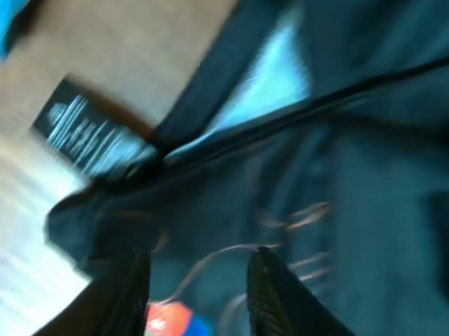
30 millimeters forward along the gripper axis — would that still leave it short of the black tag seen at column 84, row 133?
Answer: Yes.
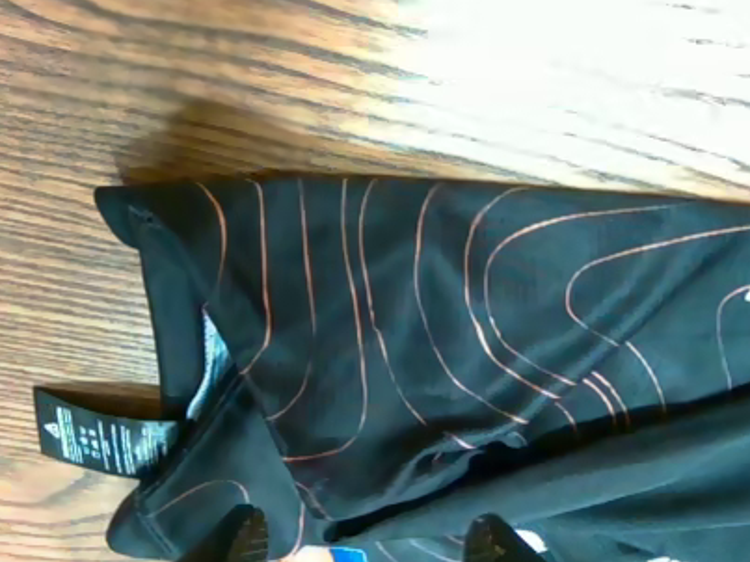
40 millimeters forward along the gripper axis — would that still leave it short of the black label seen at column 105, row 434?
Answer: Yes.
